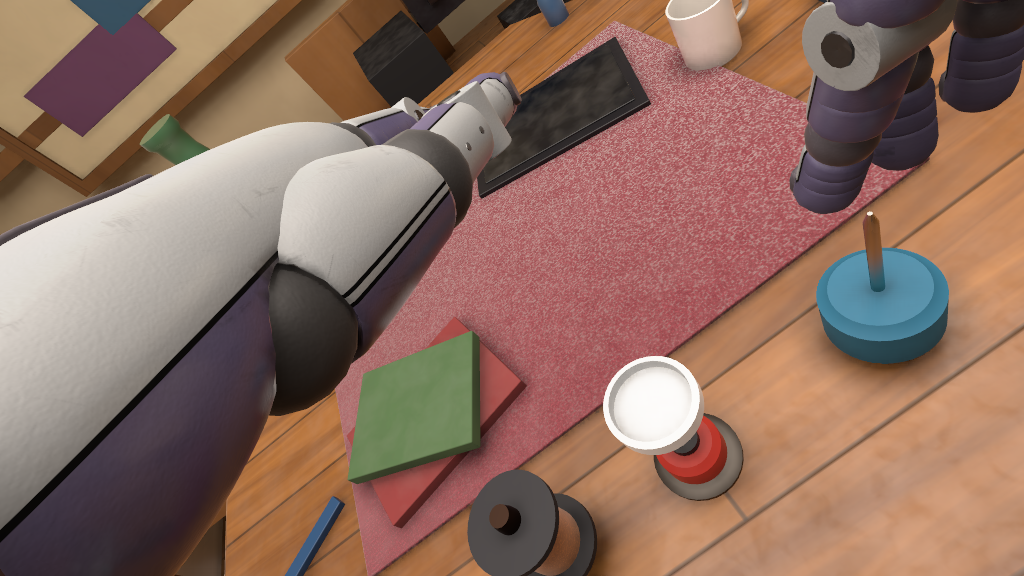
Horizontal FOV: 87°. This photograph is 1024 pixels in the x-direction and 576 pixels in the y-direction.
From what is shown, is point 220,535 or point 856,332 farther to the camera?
point 220,535

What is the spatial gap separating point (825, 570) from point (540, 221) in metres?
0.630

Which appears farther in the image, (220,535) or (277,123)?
(277,123)

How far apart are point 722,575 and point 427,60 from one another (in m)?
1.562

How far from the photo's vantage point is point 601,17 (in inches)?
48.44

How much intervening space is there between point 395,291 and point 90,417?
0.049 metres

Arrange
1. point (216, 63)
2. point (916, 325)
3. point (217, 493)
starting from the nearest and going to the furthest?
1. point (217, 493)
2. point (916, 325)
3. point (216, 63)

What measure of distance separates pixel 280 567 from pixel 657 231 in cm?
76.5

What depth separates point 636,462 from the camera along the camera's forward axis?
0.630m

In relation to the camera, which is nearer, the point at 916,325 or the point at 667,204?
the point at 916,325

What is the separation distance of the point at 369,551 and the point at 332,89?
1717 millimetres

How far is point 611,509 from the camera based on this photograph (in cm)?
61.6

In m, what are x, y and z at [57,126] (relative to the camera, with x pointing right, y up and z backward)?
(-1.676, 0.596, -2.002)

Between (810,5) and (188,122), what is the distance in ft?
7.540

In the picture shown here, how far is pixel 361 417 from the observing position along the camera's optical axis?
0.849 meters

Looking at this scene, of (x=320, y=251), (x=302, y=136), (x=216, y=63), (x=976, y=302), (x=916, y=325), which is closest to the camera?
(x=320, y=251)

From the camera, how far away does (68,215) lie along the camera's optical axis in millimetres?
69

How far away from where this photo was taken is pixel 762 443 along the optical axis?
1.872 feet

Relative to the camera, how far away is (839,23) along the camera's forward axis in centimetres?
9.8

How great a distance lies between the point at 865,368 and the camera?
0.558 metres

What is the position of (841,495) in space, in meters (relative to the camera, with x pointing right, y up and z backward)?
(0.310, -0.195, -0.510)

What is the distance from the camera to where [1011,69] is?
129 mm

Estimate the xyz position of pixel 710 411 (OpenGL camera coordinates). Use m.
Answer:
(0.226, -0.140, -0.617)
